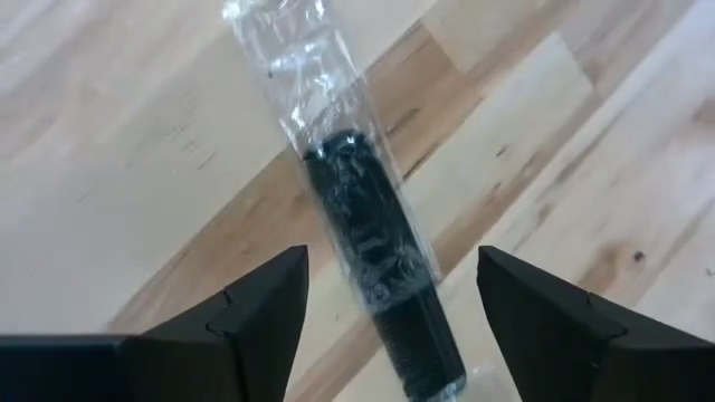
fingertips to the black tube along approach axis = 3.5 cm.
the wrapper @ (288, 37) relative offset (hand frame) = Left 3.6 cm, up 6.8 cm, forward 4.7 cm.
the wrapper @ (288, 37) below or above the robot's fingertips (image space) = Above.
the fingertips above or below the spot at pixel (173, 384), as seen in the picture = Above.
